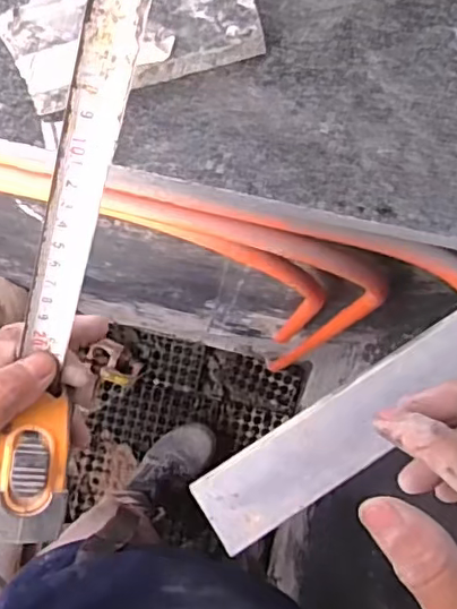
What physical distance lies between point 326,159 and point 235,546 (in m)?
0.225

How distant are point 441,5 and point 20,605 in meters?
0.494

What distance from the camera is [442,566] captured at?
0.742 ft

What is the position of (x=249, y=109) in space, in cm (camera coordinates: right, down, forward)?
(1.1, -11.8, 39.1)

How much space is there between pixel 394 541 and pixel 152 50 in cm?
29.0

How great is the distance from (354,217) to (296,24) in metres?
0.129

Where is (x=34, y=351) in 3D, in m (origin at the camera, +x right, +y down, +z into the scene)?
(-0.095, 0.023, 0.306)

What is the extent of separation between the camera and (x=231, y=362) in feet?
4.829

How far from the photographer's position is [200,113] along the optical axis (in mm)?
389

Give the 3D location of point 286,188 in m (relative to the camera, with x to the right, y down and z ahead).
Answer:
(0.033, -0.069, 0.385)

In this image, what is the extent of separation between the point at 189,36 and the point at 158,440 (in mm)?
1170

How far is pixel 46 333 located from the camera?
304 millimetres

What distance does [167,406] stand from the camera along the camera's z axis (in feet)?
4.788

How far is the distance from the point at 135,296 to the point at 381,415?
83.9 cm

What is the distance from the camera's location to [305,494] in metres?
0.325

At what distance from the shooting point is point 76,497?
55.70 inches

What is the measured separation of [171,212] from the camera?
20.39 inches

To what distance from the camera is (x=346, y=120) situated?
0.396 meters
